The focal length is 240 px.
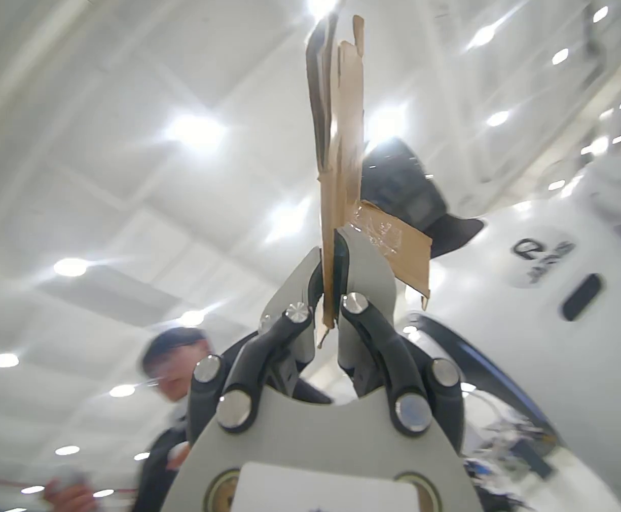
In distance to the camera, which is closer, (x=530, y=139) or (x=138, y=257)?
(x=138, y=257)

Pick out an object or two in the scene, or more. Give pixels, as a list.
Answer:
- flattened brown cardboard carton (341, 141)

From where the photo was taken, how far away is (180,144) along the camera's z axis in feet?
11.091

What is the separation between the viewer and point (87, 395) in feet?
13.499

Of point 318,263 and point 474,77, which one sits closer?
point 318,263

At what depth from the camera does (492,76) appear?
3603mm

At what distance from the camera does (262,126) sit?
3501 millimetres

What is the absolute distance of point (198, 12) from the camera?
2.630 metres

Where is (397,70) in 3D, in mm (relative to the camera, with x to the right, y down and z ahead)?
(1321, -2790, 3371)

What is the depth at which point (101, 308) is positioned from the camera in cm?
397.1

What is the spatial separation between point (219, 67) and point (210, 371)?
4.035 meters

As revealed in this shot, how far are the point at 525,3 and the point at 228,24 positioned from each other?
14.856ft

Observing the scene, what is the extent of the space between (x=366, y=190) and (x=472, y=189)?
220.47 inches

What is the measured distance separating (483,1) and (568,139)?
10.144 feet

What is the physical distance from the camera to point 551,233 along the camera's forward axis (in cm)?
28.6

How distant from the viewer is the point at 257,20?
2802 millimetres

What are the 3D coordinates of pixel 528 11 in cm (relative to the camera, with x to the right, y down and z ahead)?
(347.2, -389.1, 312.7)

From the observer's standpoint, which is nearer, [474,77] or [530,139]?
[474,77]
